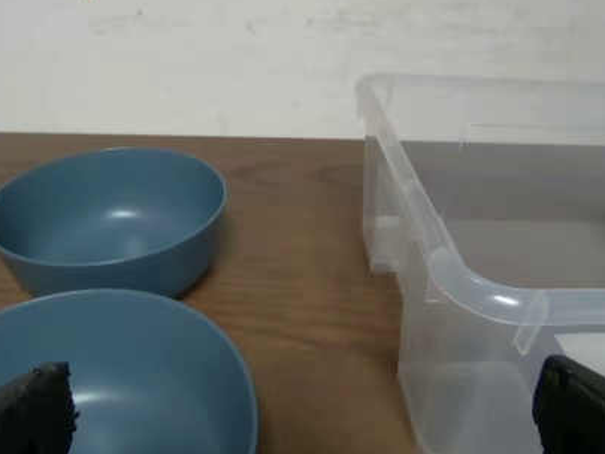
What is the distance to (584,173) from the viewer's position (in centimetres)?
43.0

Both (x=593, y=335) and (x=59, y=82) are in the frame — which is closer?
(x=593, y=335)

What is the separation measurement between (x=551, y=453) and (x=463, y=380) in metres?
0.122

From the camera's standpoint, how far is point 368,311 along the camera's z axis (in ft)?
1.136

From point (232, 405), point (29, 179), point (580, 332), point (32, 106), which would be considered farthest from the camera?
point (32, 106)

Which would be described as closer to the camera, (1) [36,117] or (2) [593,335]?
(2) [593,335]

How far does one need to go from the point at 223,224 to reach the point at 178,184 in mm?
56

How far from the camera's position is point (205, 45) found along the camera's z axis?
0.540 meters

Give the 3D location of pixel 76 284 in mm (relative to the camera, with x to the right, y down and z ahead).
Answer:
(-131, 33, 279)

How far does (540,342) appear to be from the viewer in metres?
0.179

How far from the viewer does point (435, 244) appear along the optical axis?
7.48 inches

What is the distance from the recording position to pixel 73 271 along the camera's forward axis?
275 millimetres

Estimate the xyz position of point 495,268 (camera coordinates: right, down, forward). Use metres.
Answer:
(0.155, 0.033, 0.395)

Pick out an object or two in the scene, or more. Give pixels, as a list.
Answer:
- dark blue bowl [69, 383]

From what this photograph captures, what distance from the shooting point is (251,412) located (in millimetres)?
198

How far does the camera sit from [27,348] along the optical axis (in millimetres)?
249

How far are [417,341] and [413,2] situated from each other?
1.354 ft

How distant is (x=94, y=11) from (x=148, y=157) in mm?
231
